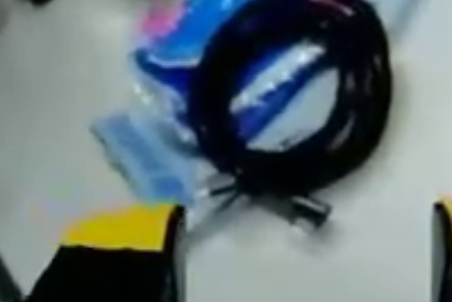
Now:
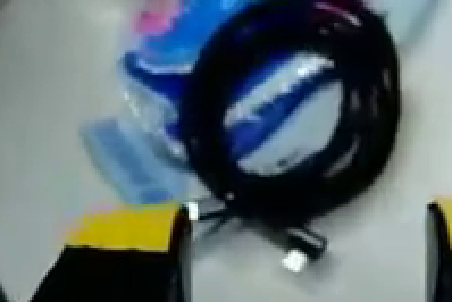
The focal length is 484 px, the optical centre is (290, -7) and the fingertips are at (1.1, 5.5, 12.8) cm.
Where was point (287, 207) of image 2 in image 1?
[292, 181]
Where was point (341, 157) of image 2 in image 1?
[340, 132]
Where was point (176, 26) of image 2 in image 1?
[180, 26]
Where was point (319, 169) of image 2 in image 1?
[320, 144]
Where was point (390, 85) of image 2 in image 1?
[381, 68]
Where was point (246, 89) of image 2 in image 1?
[249, 78]
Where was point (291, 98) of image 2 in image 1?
[292, 85]
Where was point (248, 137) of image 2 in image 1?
[253, 121]
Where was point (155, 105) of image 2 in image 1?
[165, 96]
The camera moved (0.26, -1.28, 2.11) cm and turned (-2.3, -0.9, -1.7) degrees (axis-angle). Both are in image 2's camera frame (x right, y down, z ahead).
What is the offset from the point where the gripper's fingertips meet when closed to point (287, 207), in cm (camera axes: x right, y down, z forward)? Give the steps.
Same point in image 1: (292, 181)
Lens distortion: too large to triangulate
Depth ≈ 17.8 cm
Right of the camera ≈ -0.1 cm
Down from the camera ≈ 8.5 cm
Offset = (right, down, depth) − fingertips = (-0.1, 8.5, 17.8) − (1.1, 5.5, 12.8) = (-1.2, 3.0, 5.0) cm
Between the fingers? no
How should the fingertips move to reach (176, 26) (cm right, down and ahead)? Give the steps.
Same point in image 1: (180, 26)
Lens distortion: small
Corrected for the turn = (180, 26) rotated by (2.3, 0.9, 1.7) degrees = (188, 3)
Parallax in y = 3 − 26 = -23 px
Pixels from centre = 3 − (-7) = 10 px
Depth = (focal length × move down − pixels from centre × move ahead) / parallax = (484 × (-1.28) − 10 × 2.11) / (-23) = (-619.52 − 21.1) / (-23) = -640.62 / (-23) = 27.9 cm
Right of the camera ≈ -6.8 cm
Down from the camera ≈ 1.9 cm
Offset = (right, down, depth) − fingertips = (-6.8, 1.9, 27.9) − (1.1, 5.5, 12.8) = (-7.9, -3.6, 15.1) cm
Between the fingers? no
